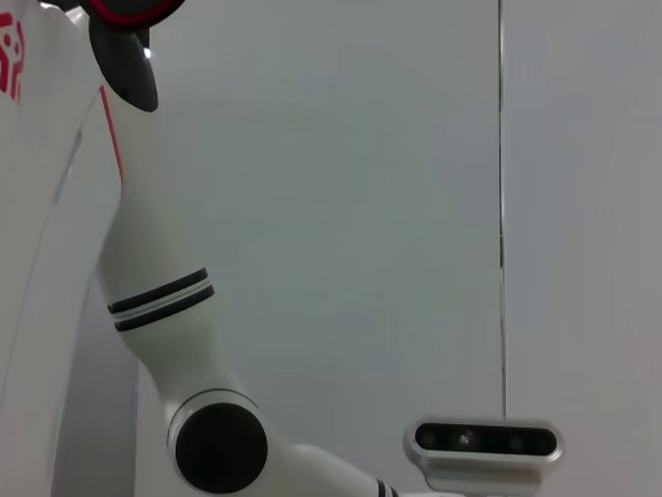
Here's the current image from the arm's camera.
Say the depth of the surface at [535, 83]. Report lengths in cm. I'd say 86.0 cm.
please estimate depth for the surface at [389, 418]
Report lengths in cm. Approximately 82.8 cm.
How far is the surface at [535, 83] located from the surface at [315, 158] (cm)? Around 24.8 cm, point to point.
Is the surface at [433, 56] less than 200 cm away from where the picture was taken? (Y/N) Y
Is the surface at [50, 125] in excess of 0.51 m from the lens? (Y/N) N
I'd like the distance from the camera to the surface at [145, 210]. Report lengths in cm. About 50.1 cm.
